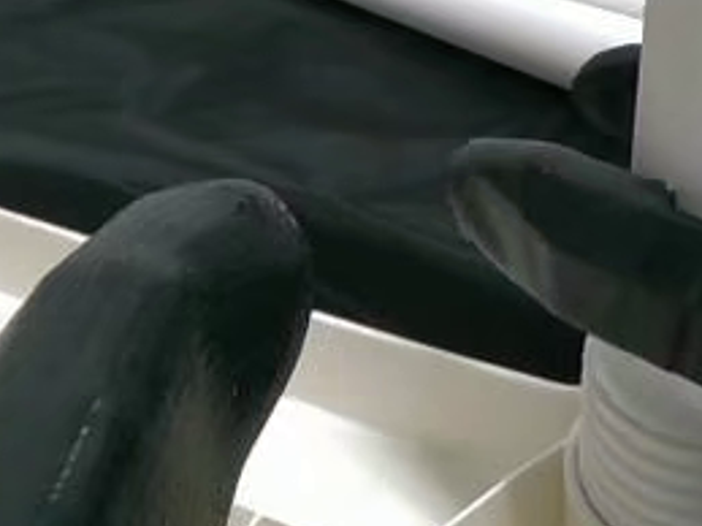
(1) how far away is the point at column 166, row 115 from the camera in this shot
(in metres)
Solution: 0.382 metres
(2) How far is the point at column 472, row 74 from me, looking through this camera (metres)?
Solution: 0.391 metres
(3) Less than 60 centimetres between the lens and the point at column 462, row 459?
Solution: yes
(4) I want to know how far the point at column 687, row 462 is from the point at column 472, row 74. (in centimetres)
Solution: 22.0 centimetres
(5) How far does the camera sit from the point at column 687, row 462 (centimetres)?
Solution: 19.8 centimetres
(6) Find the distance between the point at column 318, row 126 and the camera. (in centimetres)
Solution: 37.1 centimetres
